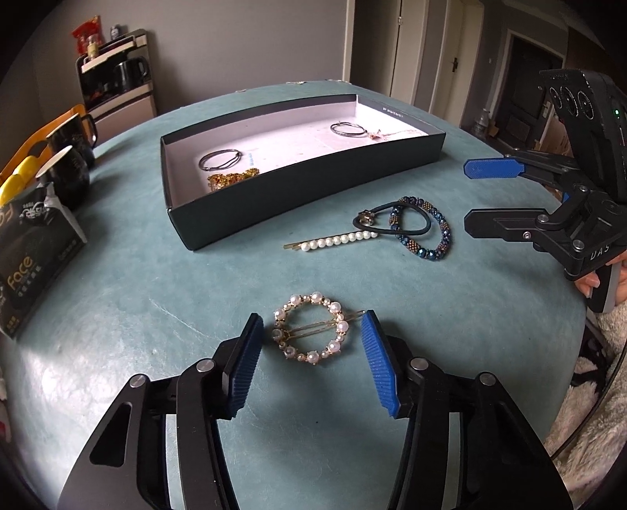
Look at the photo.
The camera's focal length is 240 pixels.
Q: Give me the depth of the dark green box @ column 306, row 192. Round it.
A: 18 cm.
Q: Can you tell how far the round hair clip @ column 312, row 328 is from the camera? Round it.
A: 13 cm.
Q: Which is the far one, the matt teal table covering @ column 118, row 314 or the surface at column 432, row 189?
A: The surface at column 432, row 189.
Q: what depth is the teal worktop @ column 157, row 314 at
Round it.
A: 13 cm.
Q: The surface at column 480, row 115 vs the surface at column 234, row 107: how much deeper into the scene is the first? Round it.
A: 204 cm.
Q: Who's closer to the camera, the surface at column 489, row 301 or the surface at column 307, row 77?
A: The surface at column 489, row 301.
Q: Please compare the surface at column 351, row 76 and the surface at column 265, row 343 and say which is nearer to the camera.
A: The surface at column 265, row 343.
